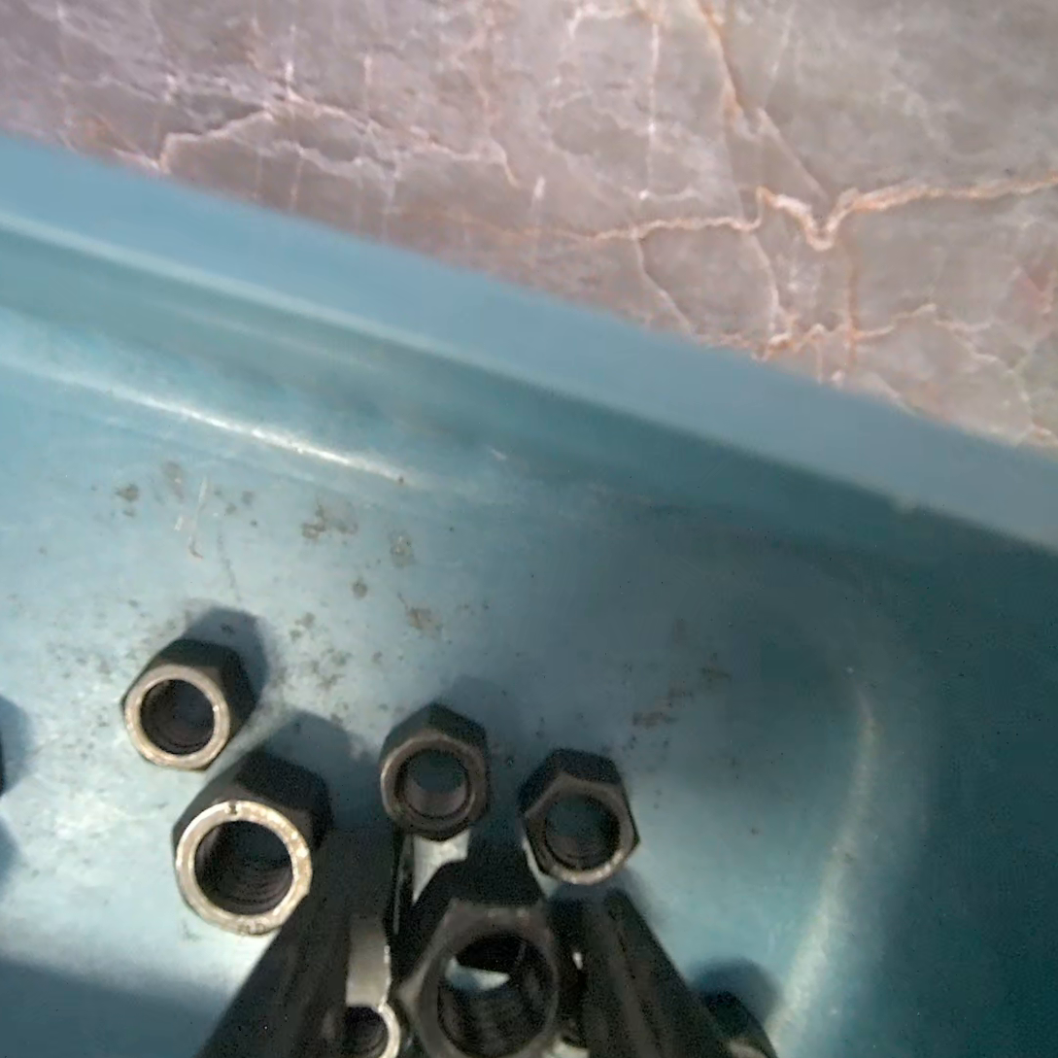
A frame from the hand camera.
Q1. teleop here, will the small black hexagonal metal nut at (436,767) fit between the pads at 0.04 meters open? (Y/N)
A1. Y

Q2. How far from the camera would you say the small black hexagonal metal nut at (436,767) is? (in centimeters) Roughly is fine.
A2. 11 centimeters

